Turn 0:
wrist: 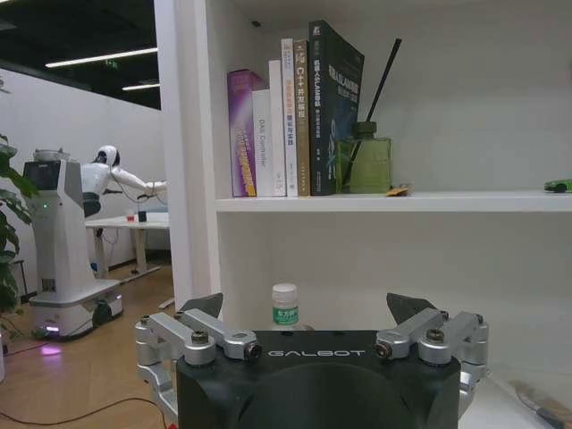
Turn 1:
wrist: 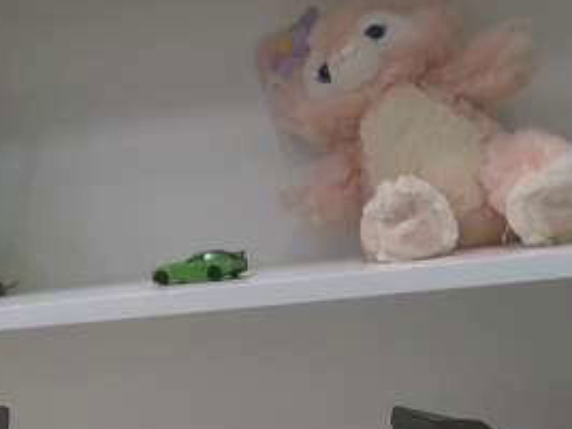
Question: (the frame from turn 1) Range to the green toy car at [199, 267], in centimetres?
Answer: 67.6cm

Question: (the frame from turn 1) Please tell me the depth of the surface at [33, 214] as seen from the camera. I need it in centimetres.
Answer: 89.5cm

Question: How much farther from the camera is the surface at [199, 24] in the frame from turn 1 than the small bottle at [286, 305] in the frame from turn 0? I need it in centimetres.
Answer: 31.7cm

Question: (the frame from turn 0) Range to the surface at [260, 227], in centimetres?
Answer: 72.2cm

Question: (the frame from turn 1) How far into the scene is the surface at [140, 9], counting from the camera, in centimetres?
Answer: 87.3cm

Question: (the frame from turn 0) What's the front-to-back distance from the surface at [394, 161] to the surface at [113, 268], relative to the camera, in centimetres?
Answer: 367.2cm

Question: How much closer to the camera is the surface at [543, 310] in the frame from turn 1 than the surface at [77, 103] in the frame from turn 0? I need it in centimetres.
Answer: 325.5cm

